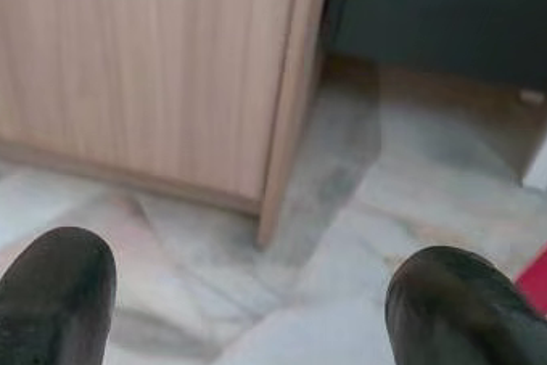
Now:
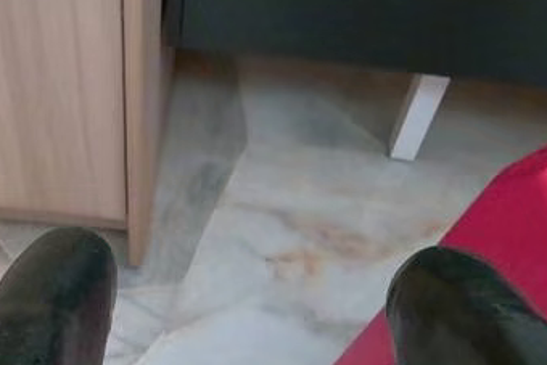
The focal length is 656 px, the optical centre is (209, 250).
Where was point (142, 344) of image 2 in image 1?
[258, 315]
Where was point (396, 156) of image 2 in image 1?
[528, 185]
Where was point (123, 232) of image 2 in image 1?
[253, 215]
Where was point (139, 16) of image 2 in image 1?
[305, 12]
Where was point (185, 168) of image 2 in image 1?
[319, 169]
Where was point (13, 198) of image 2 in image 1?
[166, 168]
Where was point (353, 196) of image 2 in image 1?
[478, 216]
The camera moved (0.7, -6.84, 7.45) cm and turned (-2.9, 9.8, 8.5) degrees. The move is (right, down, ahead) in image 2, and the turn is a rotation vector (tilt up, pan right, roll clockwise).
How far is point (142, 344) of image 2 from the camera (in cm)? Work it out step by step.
In image 1: (258, 315)
Lens distortion: small
Corrected for the turn = (258, 315) rotated by (2.9, -9.8, -8.5) degrees = (153, 282)
Disparity in y = 282 − 344 = -62 px
Pixels from centre = 282 − 250 = 32 px
Depth = (focal length × move down − pixels from centre × move ahead) ÷ disparity = (656 × (-6.84) − 32 × 7.45) ÷ (-62) = (-4487.04 − 238.4) ÷ (-62) = -4725.44 ÷ (-62) = 76.2 cm
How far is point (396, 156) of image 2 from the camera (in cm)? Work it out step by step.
In image 1: (528, 185)
Lens distortion: small
Corrected for the turn = (528, 185) rotated by (2.9, -9.8, -8.5) degrees = (387, 120)
Disparity in y = 120 − 156 = -36 px
Pixels from centre = 120 − 250 = -130 px
Depth = (focal length × move down − pixels from centre × move ahead) ÷ disparity = (656 × (-6.84) − (-130) × 7.45) ÷ (-36) = (-4487.04 − (-968.5)) ÷ (-36) = -3518.54 ÷ (-36) = 97.7 cm
